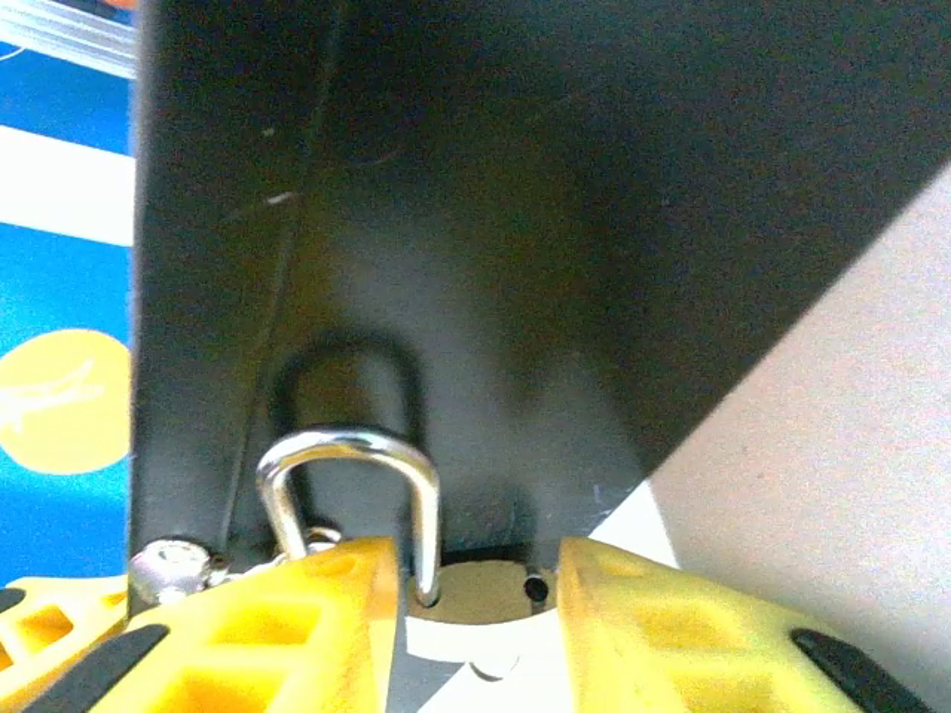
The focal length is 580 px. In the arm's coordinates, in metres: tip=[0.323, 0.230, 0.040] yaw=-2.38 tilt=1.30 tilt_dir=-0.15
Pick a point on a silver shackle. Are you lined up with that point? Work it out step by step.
Silver shackle: at (324, 441)
Where the gripper would land if lowered vertically: (480, 565)
Offset right in the picture ≈ 0.015 m, after correcting for the viewing angle (in raw pixels, the point is left of the landing spot)
Offset up in the picture ≈ 0.013 m
Picture right, in the arm's axes = (cos(yaw), sin(yaw)) = (cos(-2.38), sin(-2.38)) = (-0.724, -0.690)
Picture up, in the arm's axes = (-sin(yaw), cos(yaw)) = (0.690, -0.724)
Move = offset right · picture right + offset up · picture up = 0.015 · (-0.724, -0.690) + 0.013 · (0.690, -0.724) = (-0.002, -0.020) m
Goal = tip + move = (0.323, 0.230) + (-0.002, -0.020) = (0.321, 0.210) m
Length of the move = √((-0.002)² + (-0.020)²) = 0.02010 m
Lined up (within 0.02 m)? 0.02010 ≥ 0.02, so no
